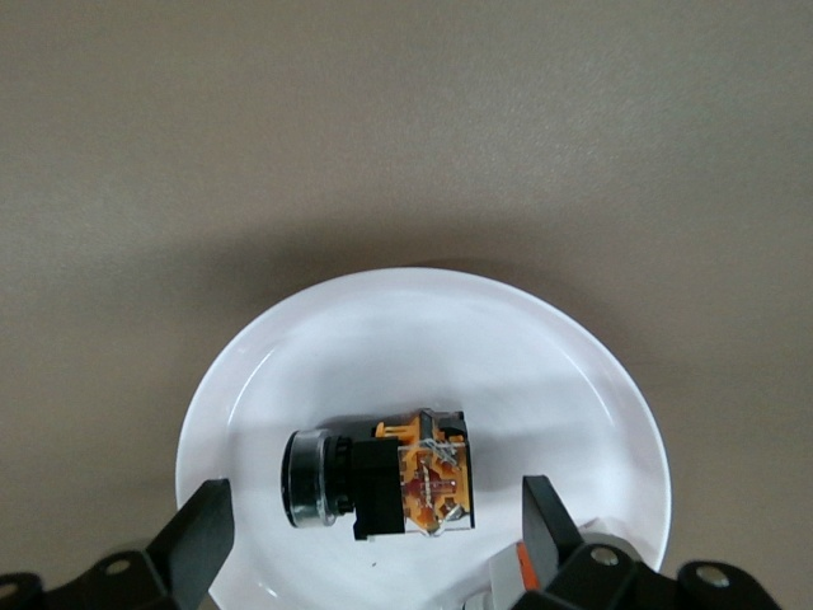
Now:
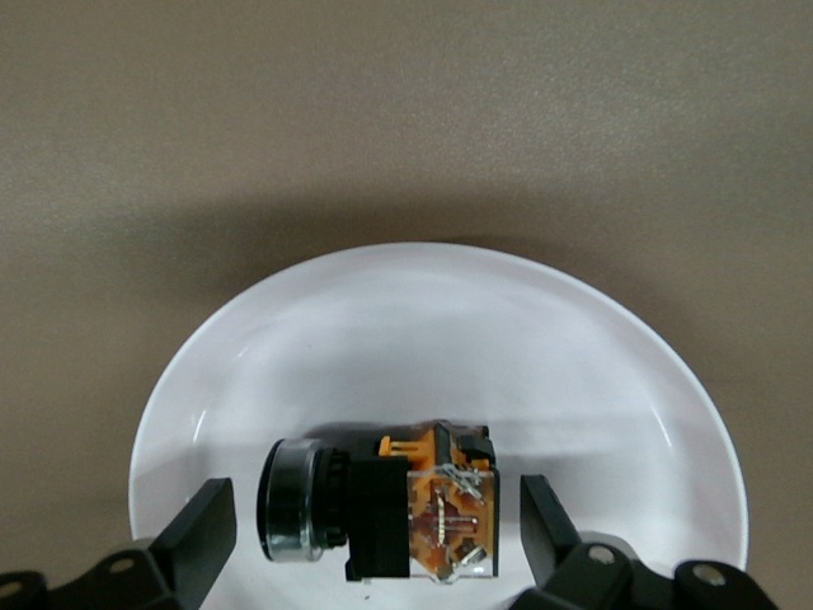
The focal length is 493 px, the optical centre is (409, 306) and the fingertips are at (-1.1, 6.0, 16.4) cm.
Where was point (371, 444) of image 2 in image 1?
[369, 429]
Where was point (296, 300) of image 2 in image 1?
[304, 319]
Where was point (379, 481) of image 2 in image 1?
[376, 457]
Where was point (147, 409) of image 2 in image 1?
[189, 414]
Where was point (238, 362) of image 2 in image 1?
[259, 371]
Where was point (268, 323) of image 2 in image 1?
[282, 338]
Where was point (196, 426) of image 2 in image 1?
[227, 423]
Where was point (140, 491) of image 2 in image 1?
[184, 474]
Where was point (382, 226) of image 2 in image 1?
[370, 256]
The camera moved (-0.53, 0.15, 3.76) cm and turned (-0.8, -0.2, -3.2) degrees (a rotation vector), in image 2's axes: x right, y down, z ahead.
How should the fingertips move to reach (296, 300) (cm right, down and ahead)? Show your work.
In image 1: (304, 319)
Lens distortion: small
Without the rotation = (304, 319) rotated by (0.8, 0.2, 3.2) degrees = (305, 306)
Disparity in x = 305 - 296 = 9 px, too small to triangulate
Estimated depth: about 14.5 cm
Right of the camera = (x - centre x) * depth / focal length = (296 - 409) * 14.5 / 493 = -3.3 cm
Down from the camera = (y - centre y) * depth / focal length = (300 - 306) * 14.5 / 493 = -0.2 cm
Offset = (right, down, depth) - fingertips = (-3.3, -0.2, 14.5) - (-1.1, 6.0, 16.4) = (-2.2, -6.2, -1.9) cm
Between the fingers? no
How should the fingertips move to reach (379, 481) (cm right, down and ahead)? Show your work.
In image 1: (376, 457)
Lens distortion: small
Without the rotation = (376, 457) rotated by (0.8, 0.2, 3.2) degrees = (370, 447)
Disparity in y = 447 - 481 = -34 px
Pixels from centre = 447 - 306 = 141 px
Depth = (focal length * move down - pixels from centre * move ahead) / disparity = (493 * 0.15 - 141 * 3.76) / (-34) = (73.95 - 530.16) / (-34) = -456.21 / (-34) = 13.4 cm
Right of the camera = (x - centre x) * depth / focal length = (379 - 409) * 13.4 / 493 = -0.8 cm
Down from the camera = (y - centre y) * depth / focal length = (481 - 306) * 13.4 / 493 = 4.8 cm
Offset = (right, down, depth) - fingertips = (-0.8, 4.8, 13.4) - (-1.1, 6.0, 16.4) = (0.3, -1.2, -3.0) cm
Between the fingers? maybe
